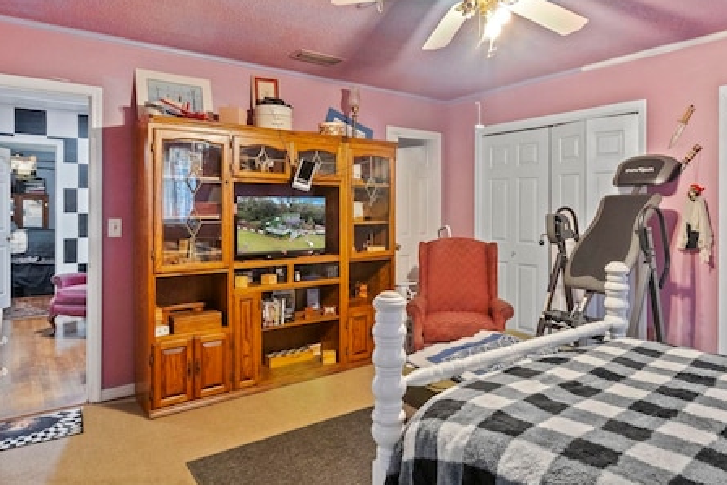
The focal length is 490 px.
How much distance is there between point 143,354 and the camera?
10.6ft

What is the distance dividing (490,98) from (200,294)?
3026mm

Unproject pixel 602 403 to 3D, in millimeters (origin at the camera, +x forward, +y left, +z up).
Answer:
(1311, -641, -427)

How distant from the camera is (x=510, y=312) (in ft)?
11.7

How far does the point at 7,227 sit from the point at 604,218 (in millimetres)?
6952

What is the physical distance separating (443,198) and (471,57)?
175cm

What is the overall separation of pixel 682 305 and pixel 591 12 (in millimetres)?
2019

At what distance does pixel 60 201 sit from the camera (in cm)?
653

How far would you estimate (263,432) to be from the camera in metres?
2.90

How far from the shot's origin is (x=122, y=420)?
10.1 ft

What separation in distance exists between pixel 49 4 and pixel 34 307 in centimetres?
496

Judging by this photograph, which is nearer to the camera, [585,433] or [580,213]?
[585,433]

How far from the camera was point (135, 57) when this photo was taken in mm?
3333

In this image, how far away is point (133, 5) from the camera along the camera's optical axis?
270 cm

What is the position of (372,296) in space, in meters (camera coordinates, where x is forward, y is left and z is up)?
(4.21, -0.08, -0.45)

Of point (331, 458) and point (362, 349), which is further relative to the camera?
point (362, 349)

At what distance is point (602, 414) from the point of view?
1238 millimetres

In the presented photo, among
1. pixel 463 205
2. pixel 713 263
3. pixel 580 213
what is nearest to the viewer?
pixel 713 263

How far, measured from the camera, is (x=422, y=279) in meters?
3.80

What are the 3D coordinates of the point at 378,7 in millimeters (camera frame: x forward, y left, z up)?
(2556, -84, 1239)

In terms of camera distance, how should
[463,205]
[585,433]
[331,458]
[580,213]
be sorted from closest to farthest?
[585,433]
[331,458]
[580,213]
[463,205]

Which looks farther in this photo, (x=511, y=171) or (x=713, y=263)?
(x=511, y=171)

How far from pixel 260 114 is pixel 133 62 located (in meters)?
0.87
